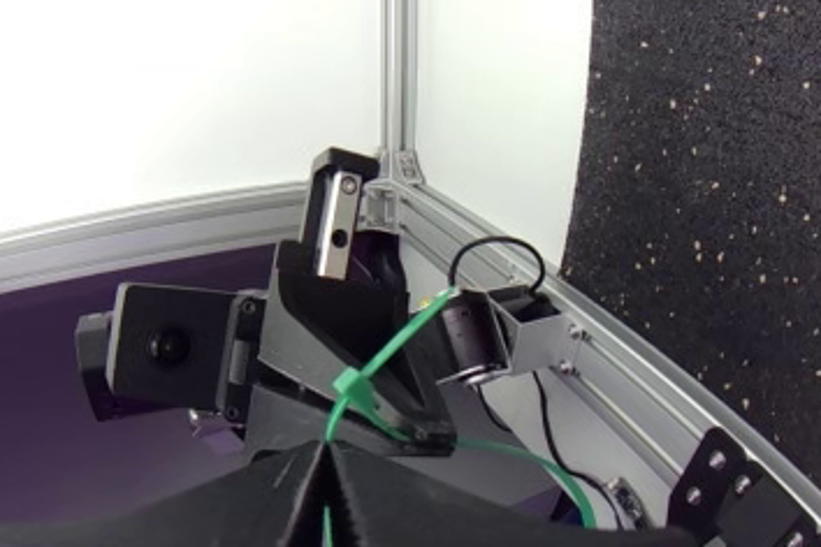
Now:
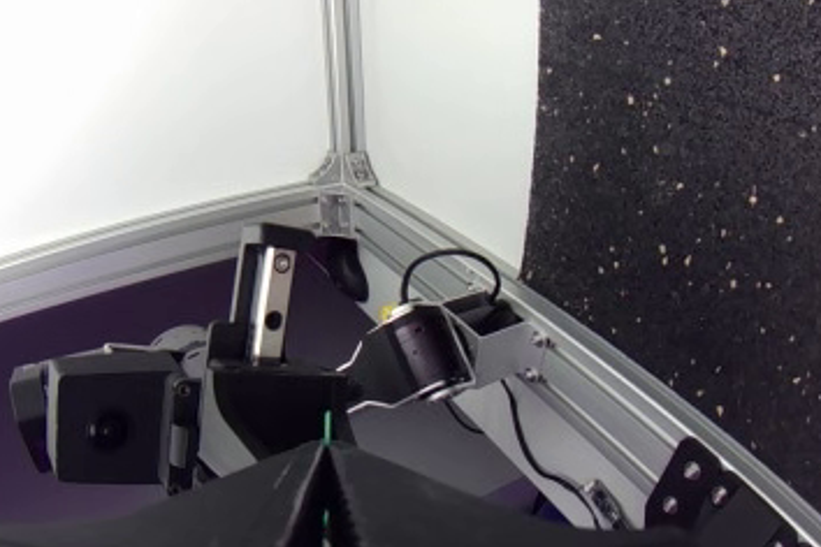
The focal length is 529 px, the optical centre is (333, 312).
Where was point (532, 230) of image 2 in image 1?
[574, 227]
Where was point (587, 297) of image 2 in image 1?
[623, 293]
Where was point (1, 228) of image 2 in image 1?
[52, 193]
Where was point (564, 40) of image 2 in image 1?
[614, 47]
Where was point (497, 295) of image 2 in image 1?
[537, 288]
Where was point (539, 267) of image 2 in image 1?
[578, 264]
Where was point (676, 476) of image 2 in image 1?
[701, 465]
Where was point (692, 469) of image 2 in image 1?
[717, 458]
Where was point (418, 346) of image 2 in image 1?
[462, 329]
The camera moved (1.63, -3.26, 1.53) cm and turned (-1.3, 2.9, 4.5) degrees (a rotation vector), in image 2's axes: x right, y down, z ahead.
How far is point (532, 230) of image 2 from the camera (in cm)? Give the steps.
In image 1: (574, 227)
Lens distortion: too large to triangulate
Depth by eye ≈ 44.4 cm
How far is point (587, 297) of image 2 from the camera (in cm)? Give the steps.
In image 1: (623, 293)
Lens distortion: too large to triangulate
Depth by eye ≈ 40.1 cm
